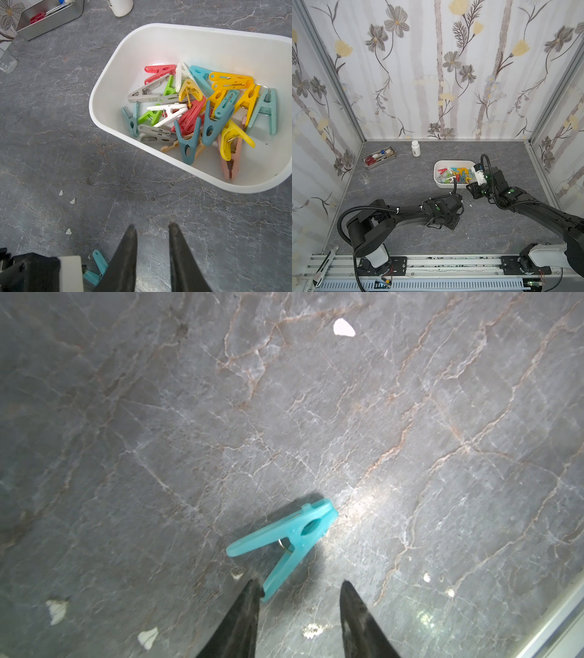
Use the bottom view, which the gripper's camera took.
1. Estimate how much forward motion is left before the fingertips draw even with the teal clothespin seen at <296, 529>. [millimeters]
15 millimeters
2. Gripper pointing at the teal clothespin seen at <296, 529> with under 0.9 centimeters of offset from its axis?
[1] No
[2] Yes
[1] No
